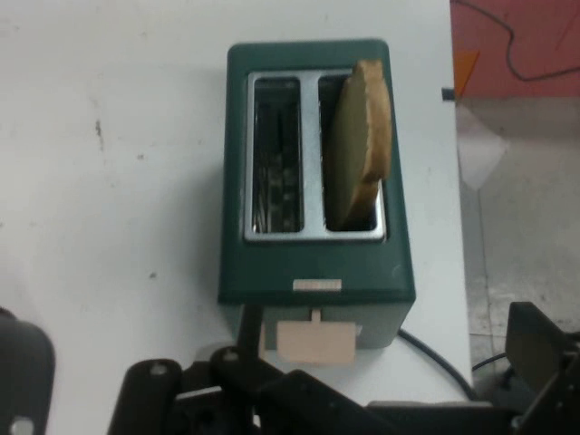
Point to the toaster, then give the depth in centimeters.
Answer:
[316, 271], 35.2 centimeters

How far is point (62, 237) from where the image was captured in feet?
1.789

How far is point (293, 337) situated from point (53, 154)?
372mm

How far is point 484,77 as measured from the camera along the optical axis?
1.261 meters

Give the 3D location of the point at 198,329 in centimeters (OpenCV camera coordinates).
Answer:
(-8.4, 10.3, 50.3)

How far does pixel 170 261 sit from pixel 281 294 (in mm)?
213

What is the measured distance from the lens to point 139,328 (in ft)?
1.654

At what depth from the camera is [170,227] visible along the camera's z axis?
547 mm

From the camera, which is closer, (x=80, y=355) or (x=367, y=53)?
(x=367, y=53)

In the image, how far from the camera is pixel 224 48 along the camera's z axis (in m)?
0.645

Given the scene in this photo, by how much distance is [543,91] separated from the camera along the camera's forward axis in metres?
1.302

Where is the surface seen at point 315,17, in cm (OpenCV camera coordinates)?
(3.0, -24.0, 66.3)

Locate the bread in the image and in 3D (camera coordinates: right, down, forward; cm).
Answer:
[359, 145], at (4.5, -4.7, 35.8)

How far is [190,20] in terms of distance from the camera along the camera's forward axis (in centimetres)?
66.5

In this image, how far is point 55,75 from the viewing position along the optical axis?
2.076 feet

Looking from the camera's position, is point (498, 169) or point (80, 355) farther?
point (498, 169)

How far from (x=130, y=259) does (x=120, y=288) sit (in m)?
0.030

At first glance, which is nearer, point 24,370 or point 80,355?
point 24,370

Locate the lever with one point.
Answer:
[314,341]

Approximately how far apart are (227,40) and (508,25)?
2.351ft
